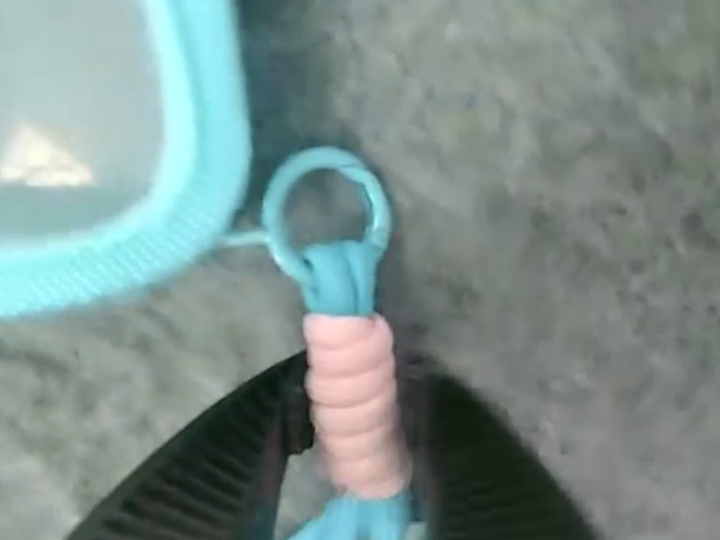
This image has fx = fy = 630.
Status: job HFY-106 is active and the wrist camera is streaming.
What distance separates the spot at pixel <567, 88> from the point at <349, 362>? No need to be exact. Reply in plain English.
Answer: Measured in 3D, the distance from the spot at pixel <567, 88> to the point at <349, 362> is 0.06 metres.
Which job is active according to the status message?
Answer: The active job is HFY-106.
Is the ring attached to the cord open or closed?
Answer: The ring looks closed.
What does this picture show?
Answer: A dark gripper is at a cord strap with a coiled wrap, which hangs from a ring beside the corner of a pouch-like item on a grey mottled surface.
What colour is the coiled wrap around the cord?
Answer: Light pink.
